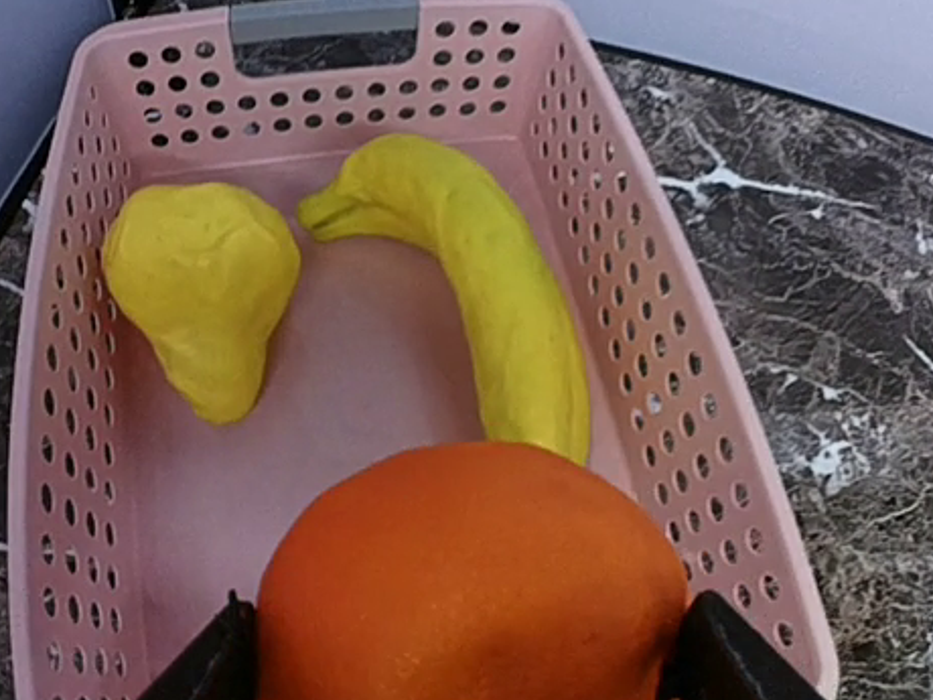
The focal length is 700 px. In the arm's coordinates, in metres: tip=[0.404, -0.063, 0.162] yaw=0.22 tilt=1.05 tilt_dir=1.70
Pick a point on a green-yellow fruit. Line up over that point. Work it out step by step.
Green-yellow fruit: at (199, 258)
Going straight down, the gripper lands at: (475, 635)
Error right in the image ≈ -0.078 m
Error up in the image ≈ 0.120 m
Image right, in the arm's axes = (cos(yaw), sin(yaw)) = (cos(0.22), sin(0.22)) = (0.976, 0.218)
Image up, in the arm's axes = (-sin(yaw), cos(yaw)) = (-0.218, 0.976)
Move = error right * image right + error up * image up = -0.078 * (0.976, 0.218) + 0.120 * (-0.218, 0.976) = (-0.102, 0.100) m
Target = tip + move = (0.404, -0.063) + (-0.102, 0.100) = (0.302, 0.037) m
Length of the move = sqrt((-0.102)^2 + 0.100^2) = 0.143 m
Lined up before moving (within 0.02 m)? 0.143 >= 0.02, so no
